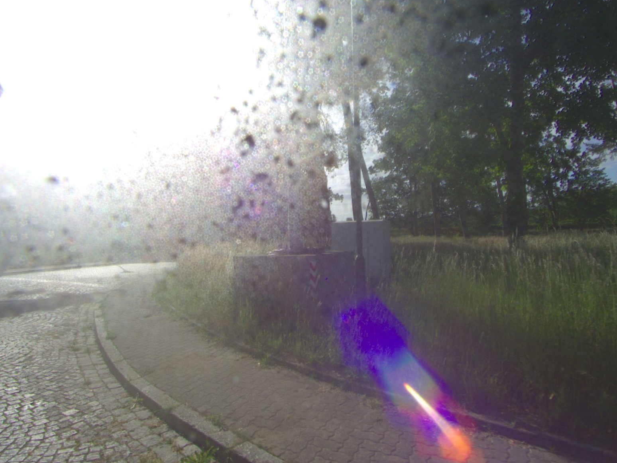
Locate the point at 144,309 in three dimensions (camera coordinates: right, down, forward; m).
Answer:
(-3.41, 1.56, 7.95)

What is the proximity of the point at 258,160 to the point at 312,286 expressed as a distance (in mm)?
17773

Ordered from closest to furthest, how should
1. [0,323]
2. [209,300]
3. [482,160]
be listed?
1. [209,300]
2. [0,323]
3. [482,160]

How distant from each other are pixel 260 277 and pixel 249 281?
0.18m

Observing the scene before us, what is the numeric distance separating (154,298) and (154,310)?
143cm

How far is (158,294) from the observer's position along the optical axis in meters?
8.94

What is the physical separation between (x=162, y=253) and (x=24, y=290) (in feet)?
58.6

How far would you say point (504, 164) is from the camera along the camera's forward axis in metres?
18.0

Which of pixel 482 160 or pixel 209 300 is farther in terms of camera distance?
pixel 482 160

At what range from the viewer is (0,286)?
41.9 feet

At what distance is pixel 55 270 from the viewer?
61.7 feet

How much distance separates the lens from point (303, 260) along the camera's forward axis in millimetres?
5299

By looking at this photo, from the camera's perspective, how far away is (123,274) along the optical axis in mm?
16156

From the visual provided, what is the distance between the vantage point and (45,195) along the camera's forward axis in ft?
155

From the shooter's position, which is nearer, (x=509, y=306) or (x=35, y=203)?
(x=509, y=306)

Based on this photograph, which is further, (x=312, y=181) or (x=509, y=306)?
(x=312, y=181)

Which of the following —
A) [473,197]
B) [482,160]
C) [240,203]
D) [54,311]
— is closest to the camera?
[54,311]

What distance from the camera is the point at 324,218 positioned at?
12.6 meters

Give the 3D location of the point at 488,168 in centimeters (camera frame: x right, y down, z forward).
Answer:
(728, -244, 1620)

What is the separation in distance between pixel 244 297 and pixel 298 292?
0.89 m

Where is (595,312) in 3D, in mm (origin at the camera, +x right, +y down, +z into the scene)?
(2725, 738, 3824)

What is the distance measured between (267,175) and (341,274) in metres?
14.5

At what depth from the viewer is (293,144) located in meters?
6.05
